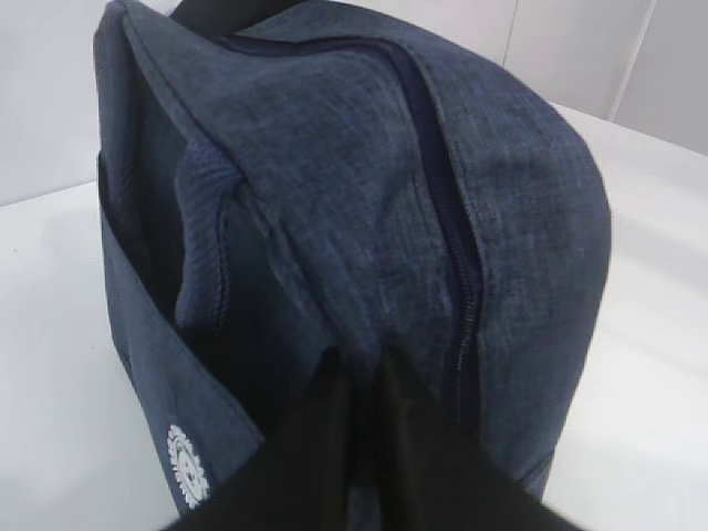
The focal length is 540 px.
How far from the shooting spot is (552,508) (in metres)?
0.252

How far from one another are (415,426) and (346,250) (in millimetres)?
39

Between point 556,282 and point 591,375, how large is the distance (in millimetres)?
211

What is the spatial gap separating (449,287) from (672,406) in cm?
24.5

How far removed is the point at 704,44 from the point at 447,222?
2.928 ft

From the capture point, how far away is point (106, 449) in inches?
10.41

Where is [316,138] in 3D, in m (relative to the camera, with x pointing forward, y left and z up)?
(0.119, 0.008, 0.024)

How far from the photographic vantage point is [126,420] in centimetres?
27.8

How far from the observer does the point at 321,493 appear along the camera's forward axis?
0.068 metres

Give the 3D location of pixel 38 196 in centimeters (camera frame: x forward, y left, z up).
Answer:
(44.8, 25.8, 4.2)

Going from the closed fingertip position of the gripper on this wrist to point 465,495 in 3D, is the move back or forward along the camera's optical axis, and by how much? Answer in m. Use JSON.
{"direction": "back", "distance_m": 0.053}

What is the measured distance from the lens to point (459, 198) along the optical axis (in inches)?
4.93

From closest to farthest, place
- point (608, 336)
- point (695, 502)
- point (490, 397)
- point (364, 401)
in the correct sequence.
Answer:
point (364, 401) → point (490, 397) → point (695, 502) → point (608, 336)

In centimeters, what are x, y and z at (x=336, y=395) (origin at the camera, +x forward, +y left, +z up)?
(9.4, 0.3, -2.6)

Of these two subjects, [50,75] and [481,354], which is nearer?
[481,354]

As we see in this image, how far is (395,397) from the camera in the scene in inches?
3.65

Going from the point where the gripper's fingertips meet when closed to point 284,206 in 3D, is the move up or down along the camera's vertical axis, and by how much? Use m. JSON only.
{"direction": "up", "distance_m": 0.040}

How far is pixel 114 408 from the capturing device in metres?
0.283

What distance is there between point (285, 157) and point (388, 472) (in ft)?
0.217

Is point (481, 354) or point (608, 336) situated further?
point (608, 336)

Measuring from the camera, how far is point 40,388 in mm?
291

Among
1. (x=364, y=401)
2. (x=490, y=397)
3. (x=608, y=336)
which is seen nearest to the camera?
(x=364, y=401)

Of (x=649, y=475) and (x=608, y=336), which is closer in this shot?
(x=649, y=475)

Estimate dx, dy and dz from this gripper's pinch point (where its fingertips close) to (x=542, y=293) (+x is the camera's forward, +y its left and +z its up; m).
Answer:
(0.011, -0.043, 0.021)

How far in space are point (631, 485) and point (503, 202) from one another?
20.5cm

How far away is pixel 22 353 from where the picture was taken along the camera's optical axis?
31.1 centimetres

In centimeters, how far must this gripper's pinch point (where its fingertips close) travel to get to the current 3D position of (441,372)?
1.8
